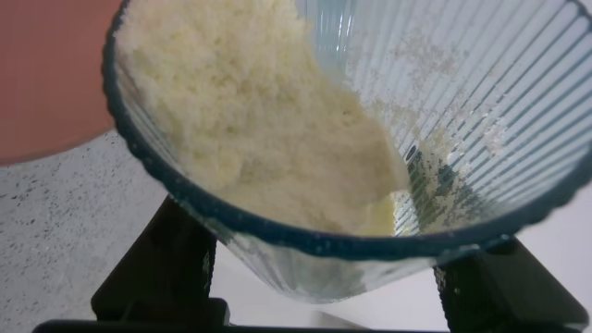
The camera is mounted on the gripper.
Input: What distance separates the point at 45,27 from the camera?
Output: 9.6 centimetres
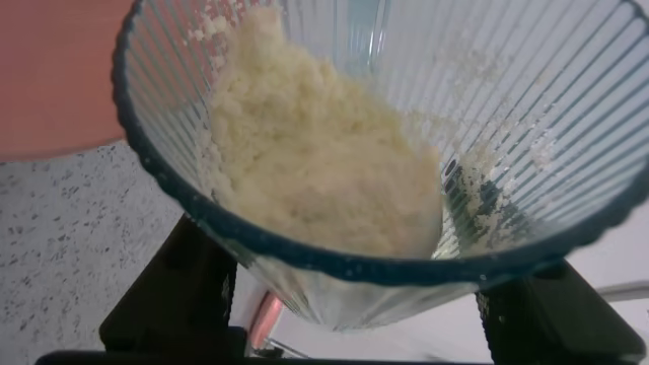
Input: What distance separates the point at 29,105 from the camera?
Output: 7.7 centimetres
